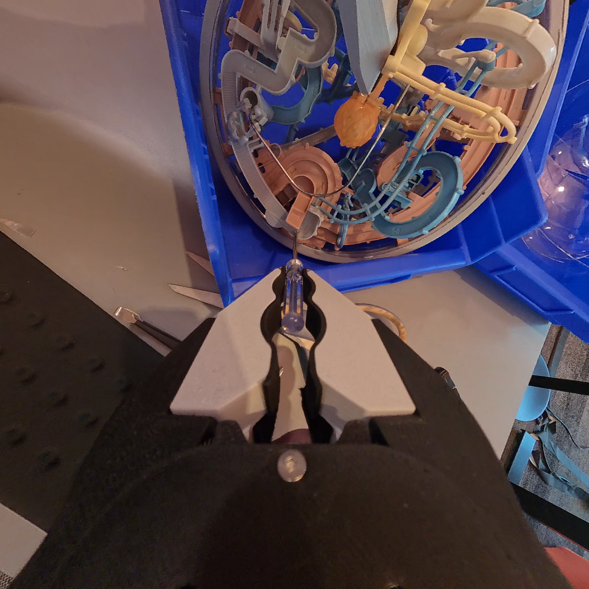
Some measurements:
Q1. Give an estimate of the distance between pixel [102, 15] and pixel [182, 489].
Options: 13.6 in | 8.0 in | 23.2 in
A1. 13.6 in

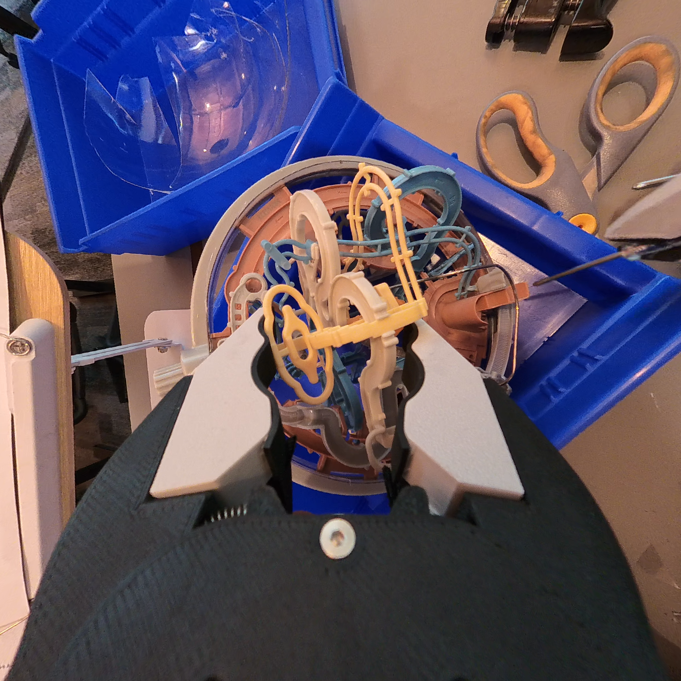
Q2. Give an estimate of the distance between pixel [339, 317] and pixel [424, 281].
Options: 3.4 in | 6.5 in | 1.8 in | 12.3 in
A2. 3.4 in

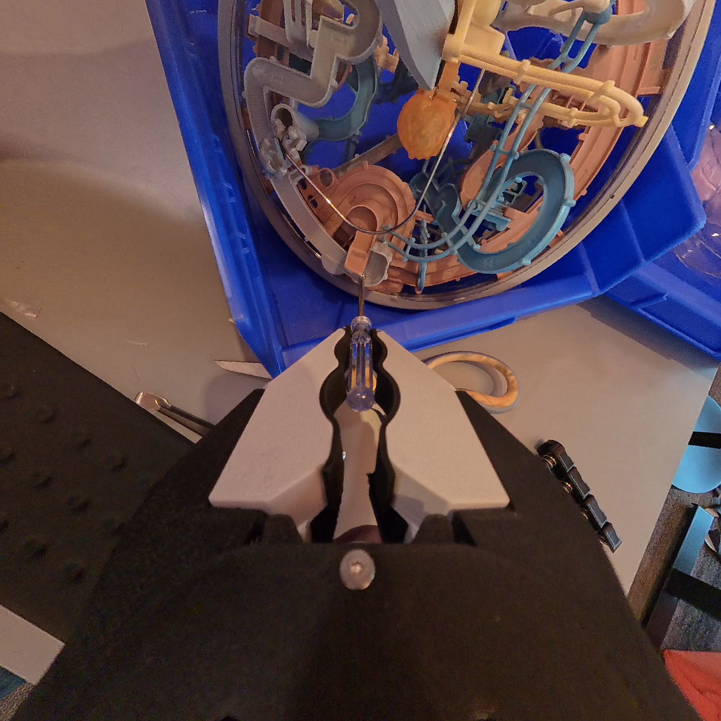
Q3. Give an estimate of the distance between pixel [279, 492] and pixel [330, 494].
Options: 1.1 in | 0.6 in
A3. 0.6 in

